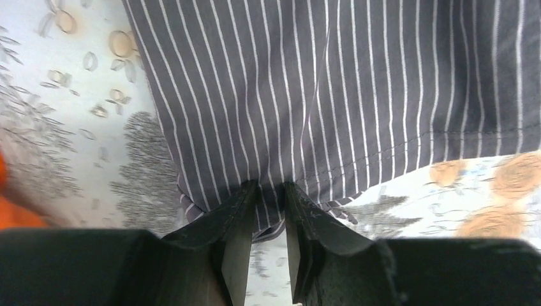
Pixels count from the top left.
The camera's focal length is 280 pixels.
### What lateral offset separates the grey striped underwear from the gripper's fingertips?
right 26 millimeters

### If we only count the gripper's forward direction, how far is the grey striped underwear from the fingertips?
26 millimeters

